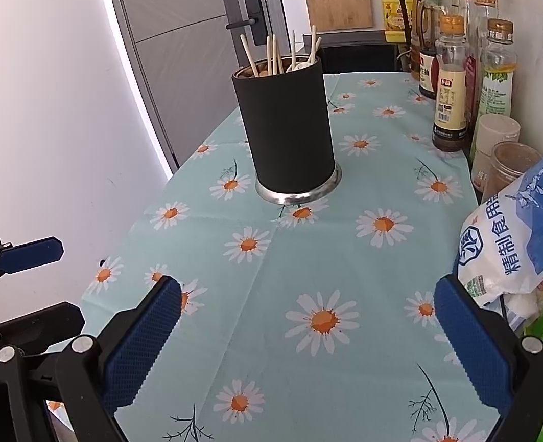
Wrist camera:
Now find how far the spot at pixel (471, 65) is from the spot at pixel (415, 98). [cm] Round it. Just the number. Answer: 25
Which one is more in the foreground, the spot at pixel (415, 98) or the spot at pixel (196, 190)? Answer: spot at pixel (196, 190)
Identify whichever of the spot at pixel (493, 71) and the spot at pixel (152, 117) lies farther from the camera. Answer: spot at pixel (152, 117)
